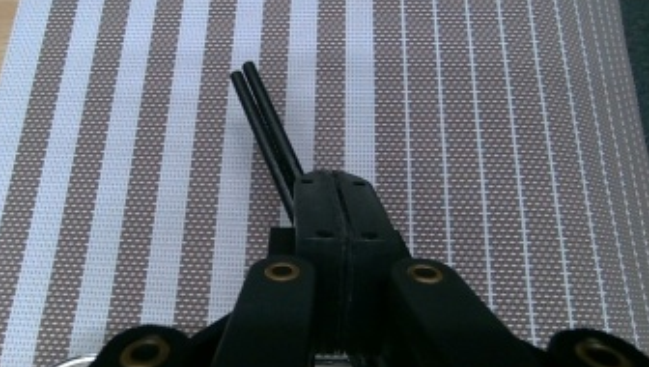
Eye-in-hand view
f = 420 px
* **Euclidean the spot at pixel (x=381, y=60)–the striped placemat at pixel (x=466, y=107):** 3.7 cm
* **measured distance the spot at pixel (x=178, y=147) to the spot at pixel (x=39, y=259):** 6.3 cm
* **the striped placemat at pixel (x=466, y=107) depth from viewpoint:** 16.4 cm
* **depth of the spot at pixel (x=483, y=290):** 14.4 cm
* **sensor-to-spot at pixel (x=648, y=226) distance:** 17.7 cm
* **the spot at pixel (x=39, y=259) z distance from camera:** 14.0 cm
